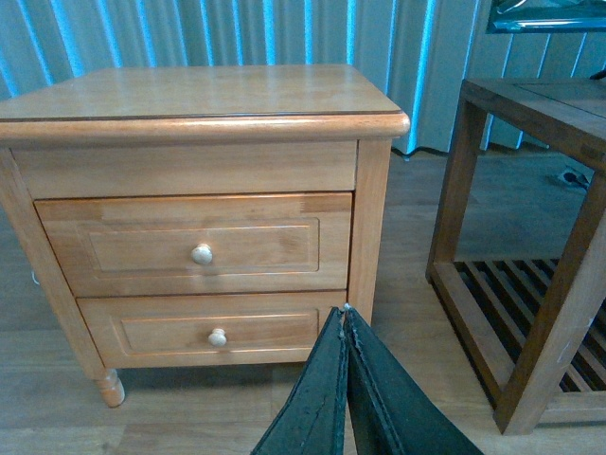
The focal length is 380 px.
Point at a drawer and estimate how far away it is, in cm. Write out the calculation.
Position in the image: (280, 242)
Opposite edges: (53, 249), (348, 241)
Size in the image = sqrt((348 - 53)**2 + (249 - 241)**2) = 295 px
True size ~ 36.8 cm
Depth = focal length * true size / size in the image = 380 * 36.8 / 295 = 47.4 cm
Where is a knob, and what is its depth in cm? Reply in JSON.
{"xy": [218, 338], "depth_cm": 53.7}
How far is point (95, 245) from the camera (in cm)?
46.3
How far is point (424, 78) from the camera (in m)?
1.48
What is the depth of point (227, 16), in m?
1.30
